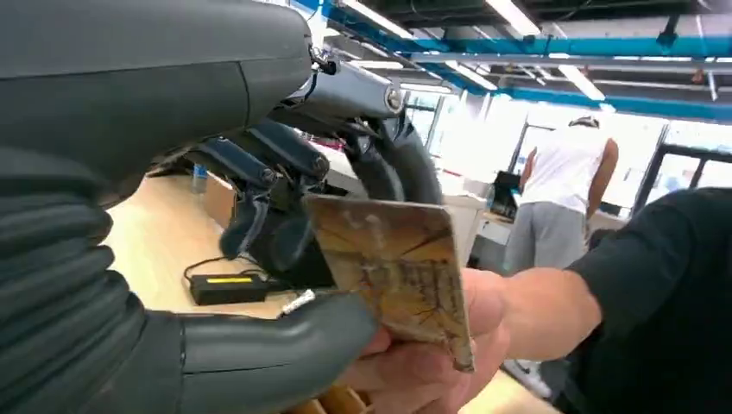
Depth comparison between the spot at (239,299) and the spot at (308,286): which is farther? -> I think the spot at (308,286).
distance from the spot at (308,286) to the spot at (239,299), in inches? No need to be exact. -> roughly 5 in
